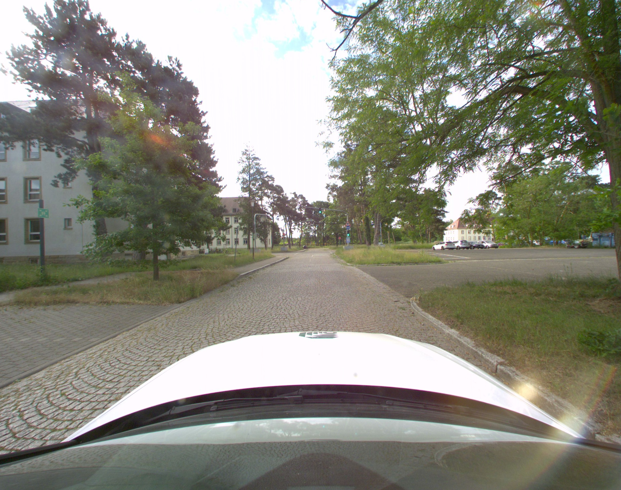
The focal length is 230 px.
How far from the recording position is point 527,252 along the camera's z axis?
74.4 feet

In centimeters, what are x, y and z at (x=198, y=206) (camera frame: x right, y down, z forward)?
(-526, -166, 1053)

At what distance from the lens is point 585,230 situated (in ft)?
7.82

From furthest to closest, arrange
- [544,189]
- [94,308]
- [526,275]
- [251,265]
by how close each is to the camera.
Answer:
[544,189] → [251,265] → [526,275] → [94,308]

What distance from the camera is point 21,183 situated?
19754 mm

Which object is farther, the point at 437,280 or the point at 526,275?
the point at 526,275

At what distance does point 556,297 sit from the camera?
506 cm

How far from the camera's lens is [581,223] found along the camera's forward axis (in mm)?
2340

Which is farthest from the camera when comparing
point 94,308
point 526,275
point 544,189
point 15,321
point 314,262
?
point 544,189

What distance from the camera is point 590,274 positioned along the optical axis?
248 inches

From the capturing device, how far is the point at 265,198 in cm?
5033

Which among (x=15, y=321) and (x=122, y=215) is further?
(x=122, y=215)

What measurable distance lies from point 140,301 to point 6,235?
25.1 meters

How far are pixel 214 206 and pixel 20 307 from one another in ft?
22.5

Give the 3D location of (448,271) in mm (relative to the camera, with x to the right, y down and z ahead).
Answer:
(6377, 1331, 11090)

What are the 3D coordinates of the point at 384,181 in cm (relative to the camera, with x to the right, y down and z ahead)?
(170, -149, 565)

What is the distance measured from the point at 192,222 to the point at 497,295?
1168cm

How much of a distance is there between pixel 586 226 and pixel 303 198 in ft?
255

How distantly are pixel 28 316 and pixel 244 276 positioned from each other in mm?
7251

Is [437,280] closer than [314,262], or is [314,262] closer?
[437,280]

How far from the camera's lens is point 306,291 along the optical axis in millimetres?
7491

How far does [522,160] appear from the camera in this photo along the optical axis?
110 inches

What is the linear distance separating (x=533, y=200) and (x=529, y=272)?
97.0 feet
